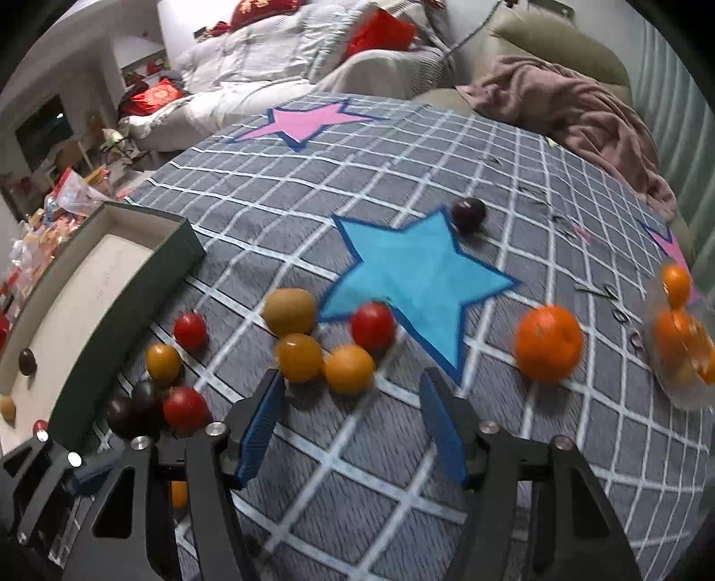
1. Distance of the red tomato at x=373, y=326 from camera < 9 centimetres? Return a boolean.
false
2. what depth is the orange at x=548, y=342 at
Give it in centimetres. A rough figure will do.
approximately 10 centimetres
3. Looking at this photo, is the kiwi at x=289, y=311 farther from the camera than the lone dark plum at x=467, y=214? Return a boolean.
false
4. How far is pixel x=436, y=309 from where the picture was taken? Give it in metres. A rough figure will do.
approximately 0.15 metres
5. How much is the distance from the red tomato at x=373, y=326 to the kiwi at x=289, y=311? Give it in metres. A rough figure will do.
approximately 0.04 metres
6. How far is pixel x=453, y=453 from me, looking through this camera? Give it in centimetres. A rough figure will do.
approximately 7 centimetres
